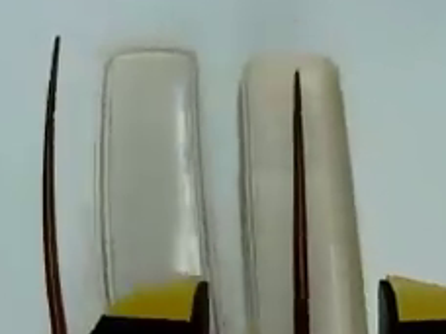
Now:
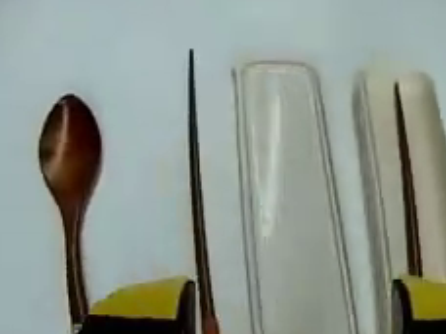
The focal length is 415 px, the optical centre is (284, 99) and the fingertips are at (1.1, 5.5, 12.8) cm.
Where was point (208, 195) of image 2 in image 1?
[61, 203]
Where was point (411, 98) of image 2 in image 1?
[311, 89]
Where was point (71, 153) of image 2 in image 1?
out of view
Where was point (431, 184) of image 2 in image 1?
[326, 188]
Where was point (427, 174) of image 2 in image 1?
[322, 177]
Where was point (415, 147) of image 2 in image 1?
[311, 145]
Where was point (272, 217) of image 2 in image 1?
[129, 230]
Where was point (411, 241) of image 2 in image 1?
[298, 253]
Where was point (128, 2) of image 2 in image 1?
out of view
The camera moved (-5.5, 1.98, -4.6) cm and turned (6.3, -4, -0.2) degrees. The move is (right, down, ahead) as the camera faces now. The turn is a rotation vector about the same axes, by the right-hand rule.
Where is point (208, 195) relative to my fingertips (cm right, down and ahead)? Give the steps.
Same point in image 1: (61, 203)
Lens distortion: too large to triangulate
Estimated depth ≈ 22.7 cm
Right of the camera ≈ -4.3 cm
Down from the camera ≈ 5.4 cm
Offset = (right, down, depth) − fingertips = (-4.3, 5.4, 22.7) − (1.1, 5.5, 12.8) = (-5.4, -0.1, 9.9) cm
If I closed now, would that point be between the fingertips? no
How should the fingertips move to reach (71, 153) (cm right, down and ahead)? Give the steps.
Same point in image 1: out of view, so can't triangulate
Estimated depth ≈ 20.9 cm
Right of the camera ≈ -11.9 cm
Down from the camera ≈ 3.0 cm
Offset = (right, down, depth) − fingertips = (-11.9, 3.0, 20.9) − (1.1, 5.5, 12.8) = (-13.0, -2.5, 8.1) cm
If I closed now, would that point be between the fingertips? no
